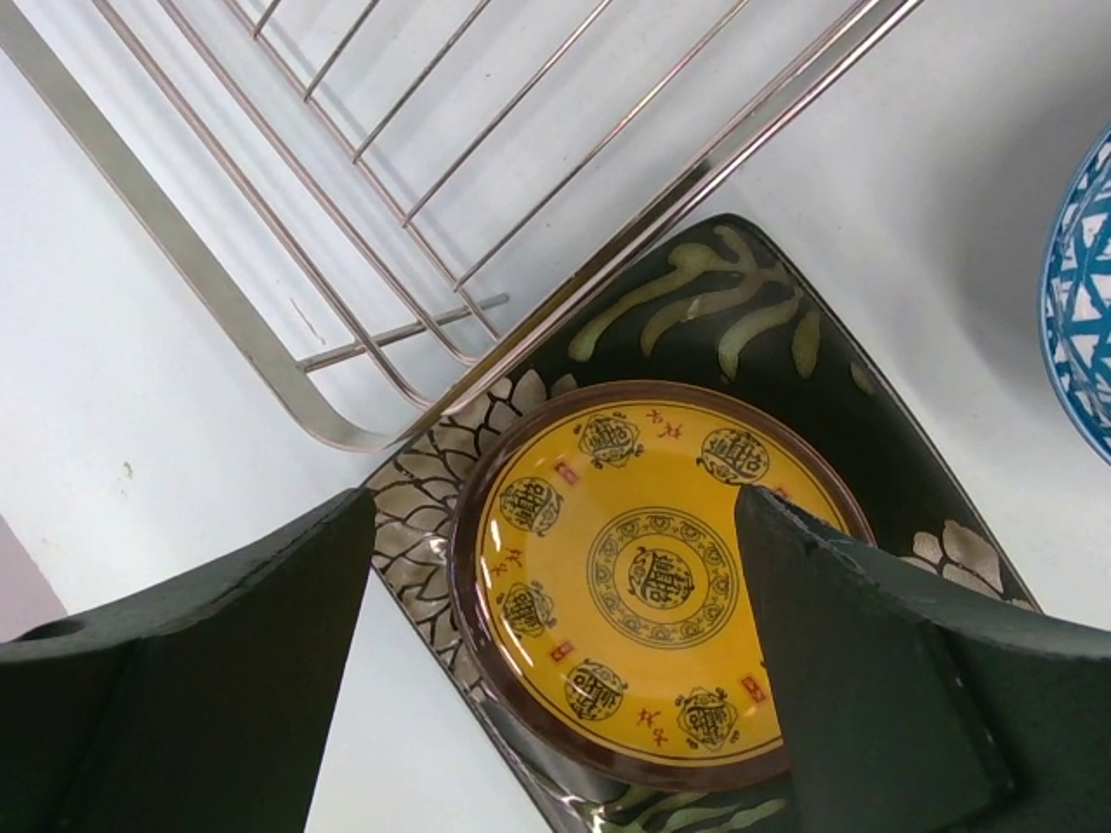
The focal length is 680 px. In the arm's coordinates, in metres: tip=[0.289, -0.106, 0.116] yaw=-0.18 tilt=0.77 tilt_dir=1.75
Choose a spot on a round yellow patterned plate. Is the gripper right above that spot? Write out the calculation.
Round yellow patterned plate: at (599, 597)
Going straight down, the gripper lands at: (623, 427)
Gap right in the picture ≈ -0.009 m
Gap up in the picture ≈ -0.066 m
Picture right, in the arm's axes = (cos(yaw), sin(yaw)) = (cos(-0.18), sin(-0.18)) = (0.984, -0.179)
Picture up, in the arm's axes = (-sin(yaw), cos(yaw)) = (0.179, 0.984)
Move = gap right * picture right + gap up * picture up = -0.009 * (0.984, -0.179) + (-0.066) * (0.179, 0.984) = (-0.021, -0.063) m
Goal = tip + move = (0.289, -0.106) + (-0.021, -0.063) = (0.268, -0.169) m
Distance to move = sqrt((-0.021)^2 + (-0.063)^2) = 0.066 m
Lined up (within 0.02 m)? 0.066 >= 0.02, so no
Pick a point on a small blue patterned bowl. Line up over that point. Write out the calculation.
Small blue patterned bowl: at (1078, 259)
Going straight down, the gripper lands at: (623, 427)
Gap right in the picture ≈ 0.118 m
Gap up in the picture ≈ 0.052 m
Picture right, in the arm's axes = (cos(yaw), sin(yaw)) = (cos(-0.18), sin(-0.18)) = (0.984, -0.179)
Picture up, in the arm's axes = (-sin(yaw), cos(yaw)) = (0.179, 0.984)
Move = gap right * picture right + gap up * picture up = 0.118 * (0.984, -0.179) + 0.052 * (0.179, 0.984) = (0.125, 0.030) m
Goal = tip + move = (0.289, -0.106) + (0.125, 0.030) = (0.414, -0.076) m
Distance to move = sqrt(0.125^2 + 0.030^2) = 0.129 m
Lined up to begin with (within 0.02 m)? 0.129 >= 0.02, so no
